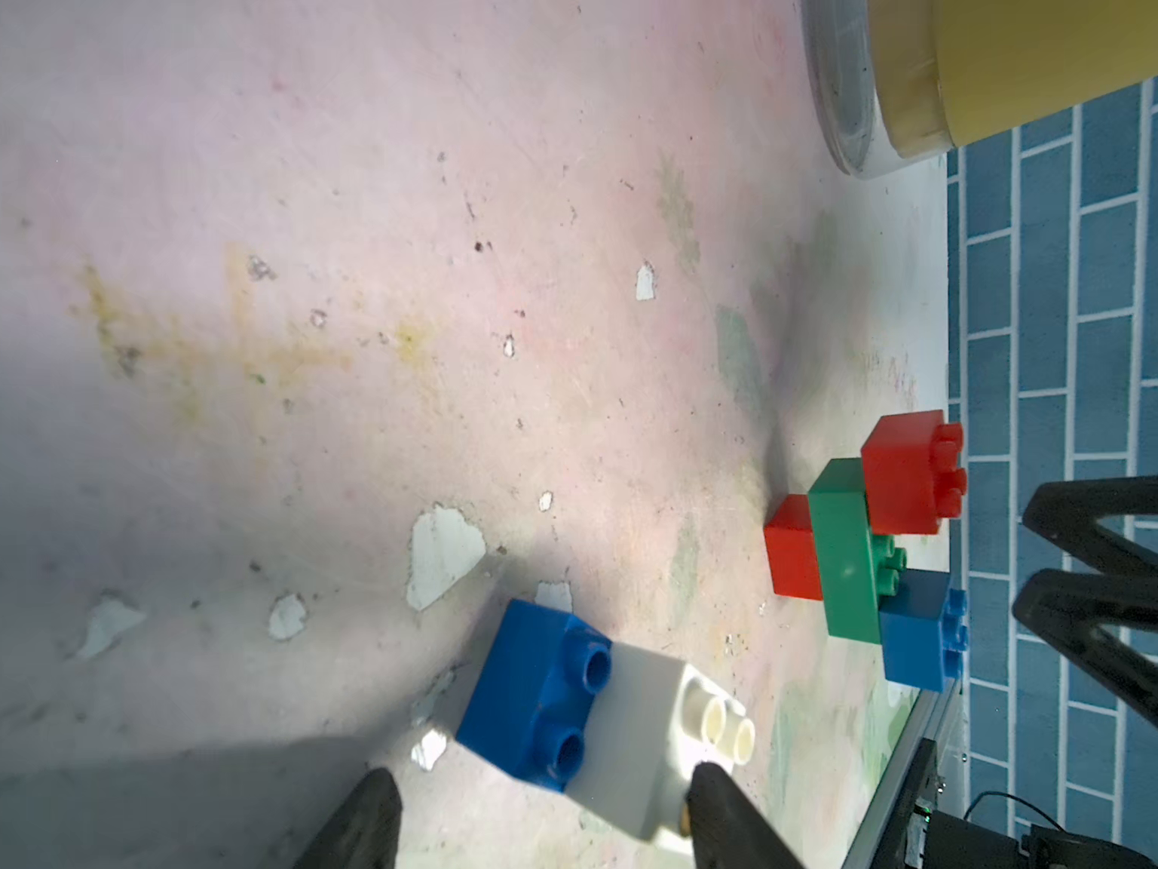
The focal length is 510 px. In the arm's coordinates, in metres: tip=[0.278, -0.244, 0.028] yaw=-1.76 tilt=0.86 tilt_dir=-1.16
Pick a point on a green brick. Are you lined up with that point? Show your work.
Green brick: pixel (861, 560)
Going straight down, the gripper lands at: (532, 767)
Offset right in the picture ≈ 0.147 m
Offset up in the picture ≈ 0.021 m
Picture right, in the arm's axes = (cos(yaw), sin(yaw)) = (cos(-1.76), sin(-1.76)) = (-0.188, -0.982)
Picture up, in the arm's axes = (-sin(yaw), cos(yaw)) = (0.982, -0.188)
Move = offset right × picture right + offset up × picture up = 0.147 × (-0.188, -0.982) + 0.021 × (0.982, -0.188) = (-0.007, -0.148) m
New position = tip + move = (0.278, -0.244) + (-0.007, -0.148) = (0.271, -0.392) m
Distance to move = √((-0.007)² + (-0.148)²) = 0.148 m
Lined up (within 0.02 m)? 0.148 ≥ 0.02, so no
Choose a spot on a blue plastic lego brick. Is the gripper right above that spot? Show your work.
Blue plastic lego brick: pixel (549, 661)
Going straight down, the gripper lands at: (532, 767)
Offset right in the picture ≈ 0.006 m
Offset up in the picture ≈ 0.017 m
Picture right, in the arm's axes = (cos(yaw), sin(yaw)) = (cos(-1.76), sin(-1.76)) = (-0.188, -0.982)
Picture up, in the arm's axes = (-sin(yaw), cos(yaw)) = (0.982, -0.188)
Move = offset right × picture right + offset up × picture up = 0.006 × (-0.188, -0.982) + 0.017 × (0.982, -0.188) = (0.016, -0.009) m
New position = tip + move = (0.278, -0.244) + (0.016, -0.009) = (0.294, -0.253) m
Distance to move = √(0.016² + (-0.009)²) = 0.018 m
Lined up (within 0.02 m)? 0.018 < 0.02, so yes
